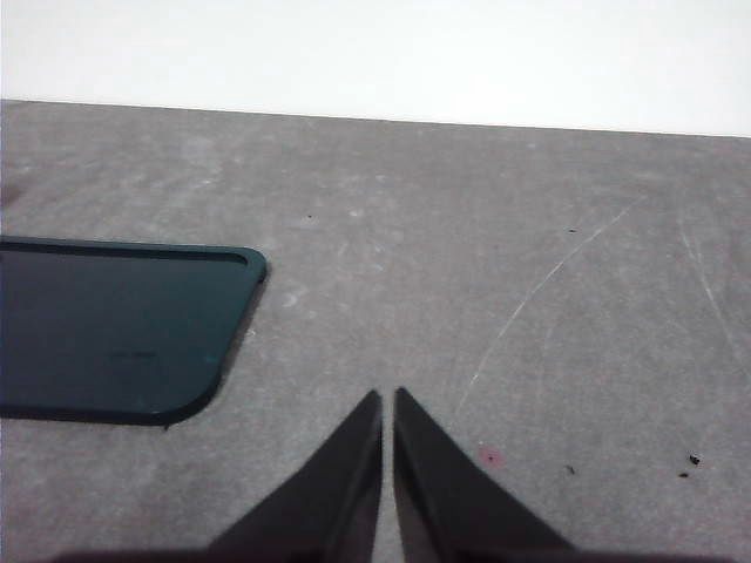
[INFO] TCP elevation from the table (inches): 4.5
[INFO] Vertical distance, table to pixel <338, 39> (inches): 3.7
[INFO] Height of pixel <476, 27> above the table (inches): 4.4
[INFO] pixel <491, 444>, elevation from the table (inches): 0.0
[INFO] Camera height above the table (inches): 8.2
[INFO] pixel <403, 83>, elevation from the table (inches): 1.9
